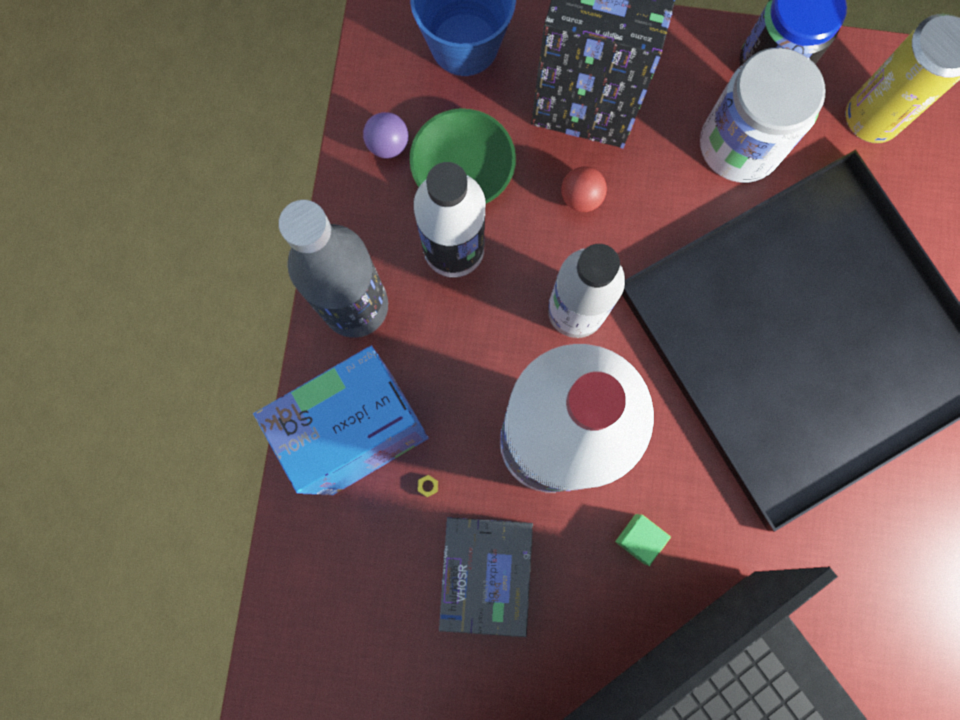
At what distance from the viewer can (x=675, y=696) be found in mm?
527

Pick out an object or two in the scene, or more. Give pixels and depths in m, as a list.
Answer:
- ball (385, 135): 0.764 m
- tray (807, 338): 0.770 m

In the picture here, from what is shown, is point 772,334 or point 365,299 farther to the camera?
point 772,334

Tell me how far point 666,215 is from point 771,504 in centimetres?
27.2

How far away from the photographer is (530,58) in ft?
2.679

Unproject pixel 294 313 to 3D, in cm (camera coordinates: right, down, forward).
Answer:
(-16.6, -4.2, 77.7)

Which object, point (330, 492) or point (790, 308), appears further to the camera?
point (790, 308)

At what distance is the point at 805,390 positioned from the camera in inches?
30.01

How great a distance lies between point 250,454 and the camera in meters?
1.558

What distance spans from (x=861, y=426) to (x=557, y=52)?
1.348 ft

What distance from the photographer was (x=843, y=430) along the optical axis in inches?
29.78

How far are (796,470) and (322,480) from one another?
16.06 inches

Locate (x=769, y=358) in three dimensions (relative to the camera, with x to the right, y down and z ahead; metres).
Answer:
(0.255, -0.001, 0.767)

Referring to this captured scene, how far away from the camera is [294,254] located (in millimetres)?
608

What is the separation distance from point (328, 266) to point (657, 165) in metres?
0.353

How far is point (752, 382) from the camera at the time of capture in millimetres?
763

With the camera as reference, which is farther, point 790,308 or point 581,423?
point 790,308

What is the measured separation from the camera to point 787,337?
770 millimetres
